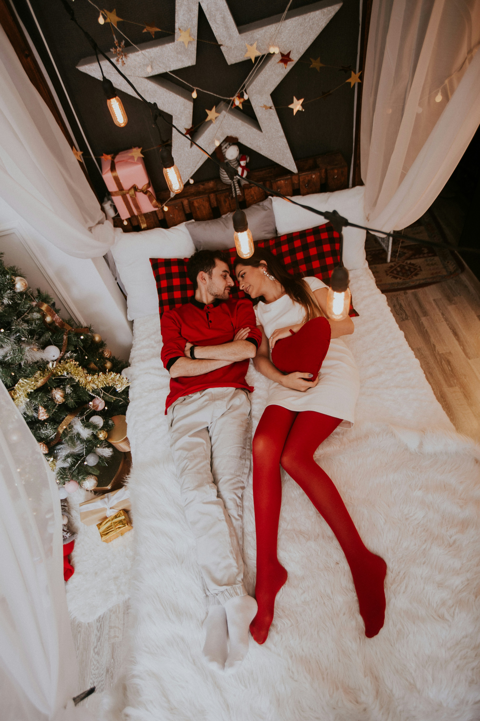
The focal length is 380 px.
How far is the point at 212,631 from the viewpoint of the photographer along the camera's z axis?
4.12 ft

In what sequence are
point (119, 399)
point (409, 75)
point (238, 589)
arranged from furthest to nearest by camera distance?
point (119, 399) → point (409, 75) → point (238, 589)

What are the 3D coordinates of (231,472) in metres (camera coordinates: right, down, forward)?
(-0.04, 0.48, 1.62)

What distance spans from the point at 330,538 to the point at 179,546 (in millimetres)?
588

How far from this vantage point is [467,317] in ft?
8.04

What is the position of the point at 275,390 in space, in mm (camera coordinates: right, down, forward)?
(165, 139, 1774)

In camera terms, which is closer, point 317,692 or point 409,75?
point 317,692

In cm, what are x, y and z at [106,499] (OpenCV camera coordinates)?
(-72, 76, 206)

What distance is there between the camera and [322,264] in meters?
2.17

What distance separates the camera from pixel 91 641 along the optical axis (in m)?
1.71

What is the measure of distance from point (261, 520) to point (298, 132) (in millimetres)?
2200

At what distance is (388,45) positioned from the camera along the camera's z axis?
1.59 m

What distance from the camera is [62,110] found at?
7.00ft

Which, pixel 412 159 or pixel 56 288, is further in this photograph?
pixel 56 288

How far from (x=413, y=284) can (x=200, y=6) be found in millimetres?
2054

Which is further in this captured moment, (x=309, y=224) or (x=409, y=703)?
(x=309, y=224)

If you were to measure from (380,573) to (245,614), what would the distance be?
1.54 ft

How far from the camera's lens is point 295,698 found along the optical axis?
1121 mm

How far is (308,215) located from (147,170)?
1.07m

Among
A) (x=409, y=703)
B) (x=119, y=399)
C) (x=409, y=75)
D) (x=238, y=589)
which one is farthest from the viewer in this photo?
(x=119, y=399)

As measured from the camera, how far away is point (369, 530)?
4.49 feet

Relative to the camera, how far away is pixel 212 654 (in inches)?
47.4

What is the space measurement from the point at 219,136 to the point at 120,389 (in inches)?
61.6
